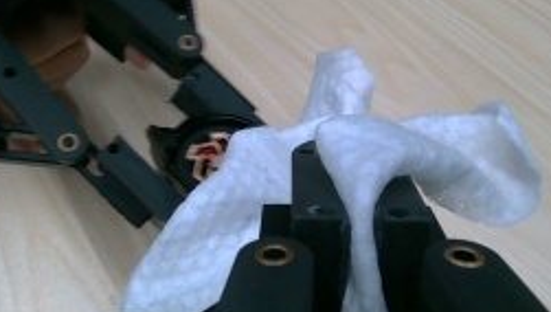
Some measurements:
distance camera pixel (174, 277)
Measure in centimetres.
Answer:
8.8
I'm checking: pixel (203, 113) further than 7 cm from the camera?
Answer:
yep
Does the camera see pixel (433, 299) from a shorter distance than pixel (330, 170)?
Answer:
yep
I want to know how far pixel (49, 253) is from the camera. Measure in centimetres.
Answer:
18.2
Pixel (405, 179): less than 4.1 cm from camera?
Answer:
nope
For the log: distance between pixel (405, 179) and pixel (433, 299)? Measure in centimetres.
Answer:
2.9
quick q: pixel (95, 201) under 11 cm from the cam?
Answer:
nope
